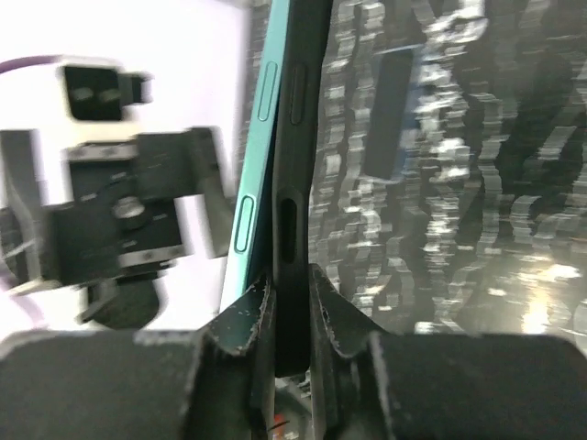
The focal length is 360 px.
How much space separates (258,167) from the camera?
11.3 centimetres

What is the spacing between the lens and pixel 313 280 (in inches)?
4.72

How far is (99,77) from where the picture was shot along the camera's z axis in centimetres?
25.4

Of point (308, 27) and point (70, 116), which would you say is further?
point (70, 116)

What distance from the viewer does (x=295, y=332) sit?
111 millimetres

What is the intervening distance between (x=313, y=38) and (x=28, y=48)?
2.378ft

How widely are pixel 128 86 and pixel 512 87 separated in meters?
0.319

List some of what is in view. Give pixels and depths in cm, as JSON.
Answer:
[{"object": "teal-edged phone", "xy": [259, 102], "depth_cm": 11.3}, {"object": "case", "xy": [295, 183], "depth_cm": 10.6}]

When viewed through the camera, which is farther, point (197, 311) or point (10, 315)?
point (197, 311)

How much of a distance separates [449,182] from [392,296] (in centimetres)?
14.6

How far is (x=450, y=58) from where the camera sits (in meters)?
0.362

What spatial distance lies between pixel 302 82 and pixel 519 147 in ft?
0.914

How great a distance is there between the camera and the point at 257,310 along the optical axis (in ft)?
0.309

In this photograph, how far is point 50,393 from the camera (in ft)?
0.102

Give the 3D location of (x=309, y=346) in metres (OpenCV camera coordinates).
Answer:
(0.004, 0.038, 0.112)

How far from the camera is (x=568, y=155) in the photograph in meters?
0.276

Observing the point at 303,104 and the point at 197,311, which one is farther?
the point at 197,311

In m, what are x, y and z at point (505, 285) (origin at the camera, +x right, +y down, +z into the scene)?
(0.183, 0.054, 0.313)
